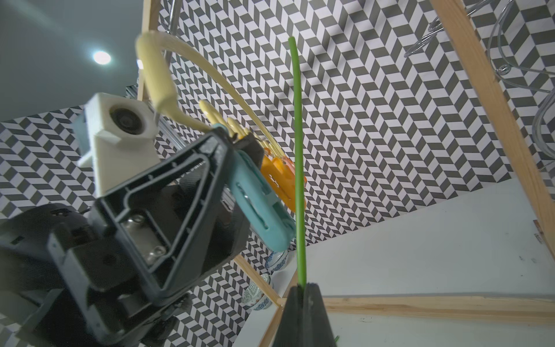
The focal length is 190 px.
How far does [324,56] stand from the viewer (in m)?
0.446

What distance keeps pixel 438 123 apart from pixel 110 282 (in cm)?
53.7

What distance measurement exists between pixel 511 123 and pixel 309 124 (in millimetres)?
433

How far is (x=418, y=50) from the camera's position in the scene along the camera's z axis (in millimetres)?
369

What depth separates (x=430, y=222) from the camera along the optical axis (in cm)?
44.9

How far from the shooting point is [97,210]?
0.110 metres

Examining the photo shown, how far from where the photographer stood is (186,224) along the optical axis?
103 mm

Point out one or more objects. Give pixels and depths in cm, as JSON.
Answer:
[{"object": "blue clothespin", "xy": [261, 207], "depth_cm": 9.8}]

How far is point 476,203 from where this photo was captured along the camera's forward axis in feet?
1.321

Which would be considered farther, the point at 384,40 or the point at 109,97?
the point at 384,40

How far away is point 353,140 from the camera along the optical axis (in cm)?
51.3

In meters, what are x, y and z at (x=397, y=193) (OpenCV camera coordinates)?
(0.287, 0.028, 0.528)

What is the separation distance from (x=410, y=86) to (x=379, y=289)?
15.92 inches

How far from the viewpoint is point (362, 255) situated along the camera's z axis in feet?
1.701

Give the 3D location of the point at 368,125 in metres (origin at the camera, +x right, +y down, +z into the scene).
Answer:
(0.189, -0.130, 0.477)

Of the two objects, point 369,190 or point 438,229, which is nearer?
point 438,229

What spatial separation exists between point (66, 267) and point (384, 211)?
0.613 m

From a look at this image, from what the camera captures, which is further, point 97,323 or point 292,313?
point 97,323
